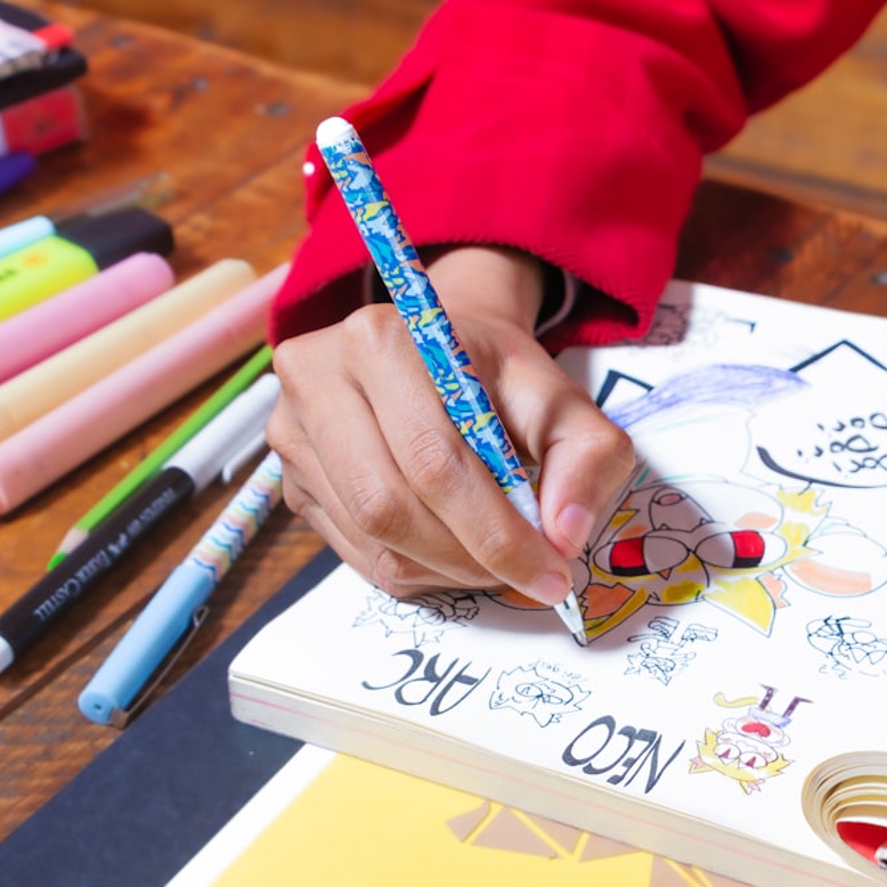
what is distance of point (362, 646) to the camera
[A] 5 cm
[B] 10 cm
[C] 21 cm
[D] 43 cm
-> D
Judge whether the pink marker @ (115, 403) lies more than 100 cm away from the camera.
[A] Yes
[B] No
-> B
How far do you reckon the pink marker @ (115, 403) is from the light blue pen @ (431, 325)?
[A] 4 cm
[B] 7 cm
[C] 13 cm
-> C
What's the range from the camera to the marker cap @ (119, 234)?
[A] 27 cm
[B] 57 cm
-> B
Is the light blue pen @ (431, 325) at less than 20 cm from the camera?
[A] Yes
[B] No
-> B
